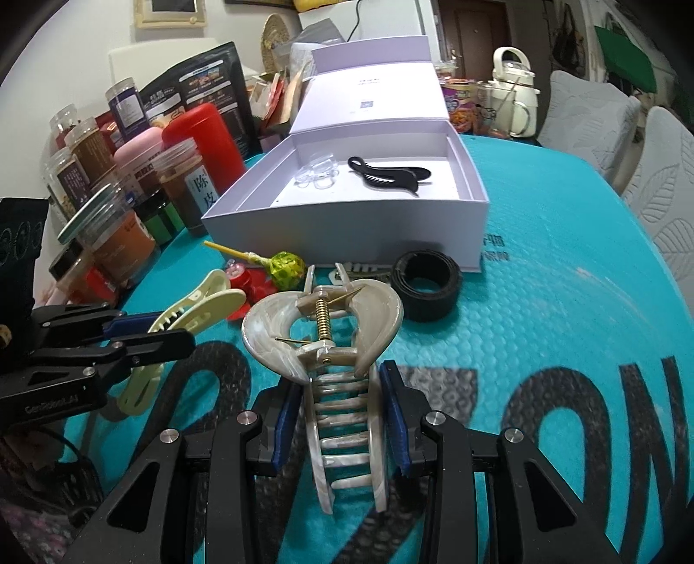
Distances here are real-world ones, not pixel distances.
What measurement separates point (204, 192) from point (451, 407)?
0.317 m

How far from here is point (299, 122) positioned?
33.3 centimetres

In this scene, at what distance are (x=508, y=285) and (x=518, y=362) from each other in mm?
59

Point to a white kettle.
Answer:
(514,87)

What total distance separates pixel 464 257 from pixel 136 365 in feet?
0.706

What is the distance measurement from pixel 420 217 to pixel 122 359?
19.0 cm

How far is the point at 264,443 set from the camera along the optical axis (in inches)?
2.74

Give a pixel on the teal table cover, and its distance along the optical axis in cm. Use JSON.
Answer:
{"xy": [564, 304], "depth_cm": 14.0}

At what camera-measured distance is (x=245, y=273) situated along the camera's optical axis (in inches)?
7.25

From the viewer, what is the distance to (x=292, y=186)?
32.2cm

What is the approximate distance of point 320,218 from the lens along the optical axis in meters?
0.175

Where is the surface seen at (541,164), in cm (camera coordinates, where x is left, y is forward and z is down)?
(-27.8, 26.0, -18.2)

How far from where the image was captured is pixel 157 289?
249mm

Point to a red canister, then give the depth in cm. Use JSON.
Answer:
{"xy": [208, 135], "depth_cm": 30.7}

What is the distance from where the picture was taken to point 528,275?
163mm

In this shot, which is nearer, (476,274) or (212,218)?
(476,274)

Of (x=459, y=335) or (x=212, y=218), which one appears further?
(x=212, y=218)

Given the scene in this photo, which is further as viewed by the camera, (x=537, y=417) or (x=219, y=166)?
(x=219, y=166)

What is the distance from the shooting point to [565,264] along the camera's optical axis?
0.525 feet

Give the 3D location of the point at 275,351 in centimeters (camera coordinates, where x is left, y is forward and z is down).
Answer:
(2.1, 8.4, 1.8)
